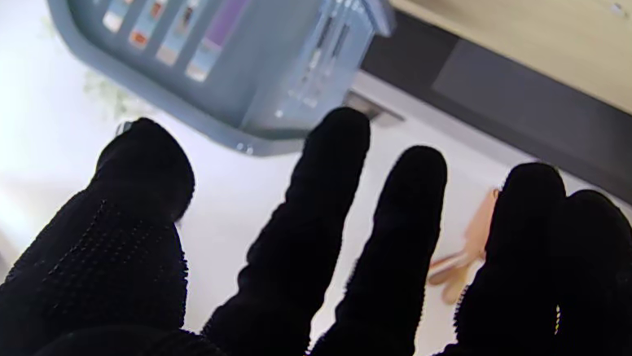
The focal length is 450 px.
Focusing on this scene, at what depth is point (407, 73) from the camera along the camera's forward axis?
0.625m

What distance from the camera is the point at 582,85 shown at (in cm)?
46.9

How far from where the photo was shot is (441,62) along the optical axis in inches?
23.77

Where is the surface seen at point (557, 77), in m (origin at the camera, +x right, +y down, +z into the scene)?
(0.276, -0.114, 0.494)

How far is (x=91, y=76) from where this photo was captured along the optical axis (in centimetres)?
86.2

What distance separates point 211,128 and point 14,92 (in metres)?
0.863

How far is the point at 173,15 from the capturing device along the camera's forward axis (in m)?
0.247

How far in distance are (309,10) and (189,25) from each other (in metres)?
0.069

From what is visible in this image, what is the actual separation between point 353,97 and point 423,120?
0.361 ft

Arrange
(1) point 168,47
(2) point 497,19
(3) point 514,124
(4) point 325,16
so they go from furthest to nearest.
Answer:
1. (3) point 514,124
2. (2) point 497,19
3. (4) point 325,16
4. (1) point 168,47

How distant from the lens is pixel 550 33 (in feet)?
1.259

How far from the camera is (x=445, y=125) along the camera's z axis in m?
0.598

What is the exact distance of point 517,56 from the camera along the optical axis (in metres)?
0.502

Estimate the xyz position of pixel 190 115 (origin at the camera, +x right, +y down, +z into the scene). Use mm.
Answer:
(-69, -35, 245)

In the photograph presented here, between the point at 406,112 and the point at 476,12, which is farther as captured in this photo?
the point at 406,112

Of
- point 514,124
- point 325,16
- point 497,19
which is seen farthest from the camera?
point 514,124

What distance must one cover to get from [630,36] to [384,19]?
0.188 m

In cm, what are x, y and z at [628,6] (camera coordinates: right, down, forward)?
(19.9, -10.9, 27.1)

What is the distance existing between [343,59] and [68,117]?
688mm

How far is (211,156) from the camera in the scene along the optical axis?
0.769 metres

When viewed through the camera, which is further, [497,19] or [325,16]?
[497,19]

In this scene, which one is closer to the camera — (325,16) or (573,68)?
(325,16)

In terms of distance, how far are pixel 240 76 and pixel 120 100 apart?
69.2 centimetres
